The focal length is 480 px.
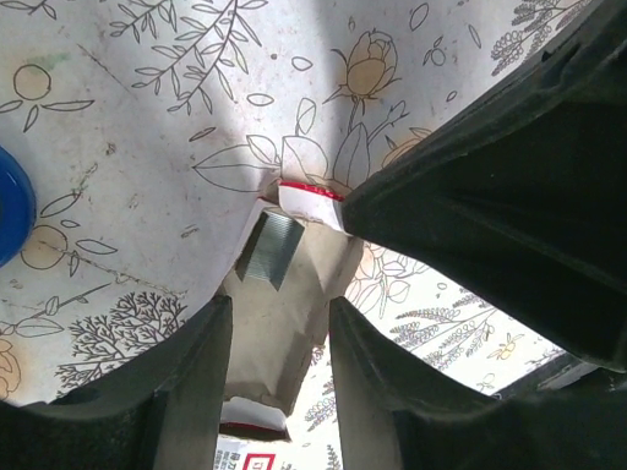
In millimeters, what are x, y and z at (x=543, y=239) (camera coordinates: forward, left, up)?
(104, -49, -1)

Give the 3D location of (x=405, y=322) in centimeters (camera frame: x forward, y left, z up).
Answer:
(18.1, -3.5, -3.3)

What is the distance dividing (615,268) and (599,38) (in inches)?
1.81

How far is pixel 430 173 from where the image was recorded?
115 millimetres

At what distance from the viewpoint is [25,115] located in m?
0.112

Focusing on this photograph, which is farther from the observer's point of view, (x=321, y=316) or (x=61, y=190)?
(x=321, y=316)

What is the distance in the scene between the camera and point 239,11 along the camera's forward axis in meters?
0.124

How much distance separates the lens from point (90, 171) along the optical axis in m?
0.122

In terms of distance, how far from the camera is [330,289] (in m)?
0.162

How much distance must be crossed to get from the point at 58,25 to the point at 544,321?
0.134m

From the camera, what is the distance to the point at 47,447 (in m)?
0.042

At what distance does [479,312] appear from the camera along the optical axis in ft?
0.638

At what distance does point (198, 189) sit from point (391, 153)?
0.205 ft

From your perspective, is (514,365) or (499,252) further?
(514,365)

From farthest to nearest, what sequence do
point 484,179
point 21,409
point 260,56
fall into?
point 260,56 → point 484,179 → point 21,409

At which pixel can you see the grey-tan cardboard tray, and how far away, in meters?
(262, 345), 0.159 meters

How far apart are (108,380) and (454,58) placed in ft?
0.444

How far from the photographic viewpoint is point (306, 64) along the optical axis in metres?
0.136
